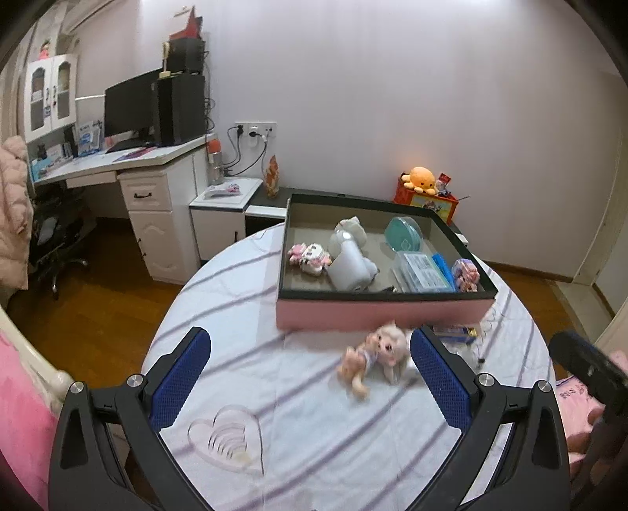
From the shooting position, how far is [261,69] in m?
1.003

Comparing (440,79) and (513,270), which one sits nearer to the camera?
(440,79)

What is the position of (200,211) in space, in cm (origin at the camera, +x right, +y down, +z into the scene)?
(-54.3, -23.6, 112.1)

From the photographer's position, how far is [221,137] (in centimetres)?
124.3

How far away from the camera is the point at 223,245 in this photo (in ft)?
4.088

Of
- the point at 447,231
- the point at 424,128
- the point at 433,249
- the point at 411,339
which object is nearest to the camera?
the point at 411,339

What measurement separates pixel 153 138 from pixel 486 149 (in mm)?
2005

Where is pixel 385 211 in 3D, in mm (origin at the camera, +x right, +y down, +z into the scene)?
(145, -88, 432)

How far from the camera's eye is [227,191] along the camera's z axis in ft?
3.764

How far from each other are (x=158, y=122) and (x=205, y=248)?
2.424 ft

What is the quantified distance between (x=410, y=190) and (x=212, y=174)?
3.607 ft

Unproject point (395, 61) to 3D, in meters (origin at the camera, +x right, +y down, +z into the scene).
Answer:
(0.473, -1.059, 0.913)

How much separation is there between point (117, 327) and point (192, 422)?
1222mm

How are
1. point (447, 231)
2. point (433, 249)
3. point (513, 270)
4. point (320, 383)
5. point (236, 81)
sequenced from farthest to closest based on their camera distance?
1. point (513, 270)
2. point (236, 81)
3. point (433, 249)
4. point (447, 231)
5. point (320, 383)

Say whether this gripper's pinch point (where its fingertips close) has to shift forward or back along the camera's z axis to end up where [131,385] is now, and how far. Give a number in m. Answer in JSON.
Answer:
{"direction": "back", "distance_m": 0.073}

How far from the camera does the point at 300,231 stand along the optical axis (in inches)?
16.39

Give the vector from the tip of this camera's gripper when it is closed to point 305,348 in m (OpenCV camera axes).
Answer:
(-0.003, 0.059, 0.111)

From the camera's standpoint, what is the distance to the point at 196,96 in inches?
37.87

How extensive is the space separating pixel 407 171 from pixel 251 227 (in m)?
0.960

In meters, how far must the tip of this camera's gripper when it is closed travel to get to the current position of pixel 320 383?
0.115

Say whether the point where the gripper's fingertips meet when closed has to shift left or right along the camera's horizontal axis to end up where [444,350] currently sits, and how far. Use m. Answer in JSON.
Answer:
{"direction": "right", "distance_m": 0.057}

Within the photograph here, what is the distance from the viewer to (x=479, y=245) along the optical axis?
1532mm

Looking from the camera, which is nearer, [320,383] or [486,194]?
[320,383]

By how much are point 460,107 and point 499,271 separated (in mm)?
1403

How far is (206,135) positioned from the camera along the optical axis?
3.766 feet

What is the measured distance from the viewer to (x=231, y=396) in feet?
0.611

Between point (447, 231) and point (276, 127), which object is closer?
point (447, 231)
